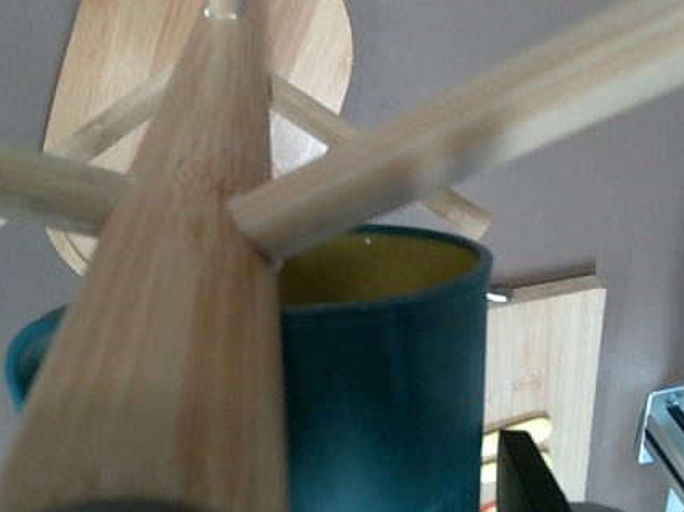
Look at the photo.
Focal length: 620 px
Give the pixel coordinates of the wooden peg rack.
<182, 321>
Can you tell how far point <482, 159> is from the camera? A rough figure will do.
6cm
